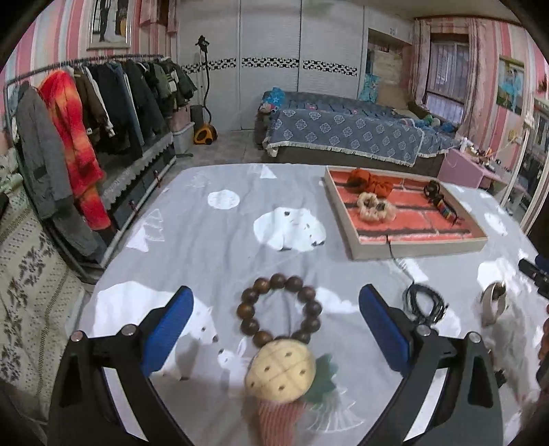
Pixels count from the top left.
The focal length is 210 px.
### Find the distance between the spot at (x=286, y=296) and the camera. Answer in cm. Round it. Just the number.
24

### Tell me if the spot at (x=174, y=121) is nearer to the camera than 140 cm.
no

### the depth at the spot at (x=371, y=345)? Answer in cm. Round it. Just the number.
19

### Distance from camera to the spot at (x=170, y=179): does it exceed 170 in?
no

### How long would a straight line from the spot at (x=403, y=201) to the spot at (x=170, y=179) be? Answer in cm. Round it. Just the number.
219

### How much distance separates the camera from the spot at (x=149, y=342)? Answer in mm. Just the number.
61

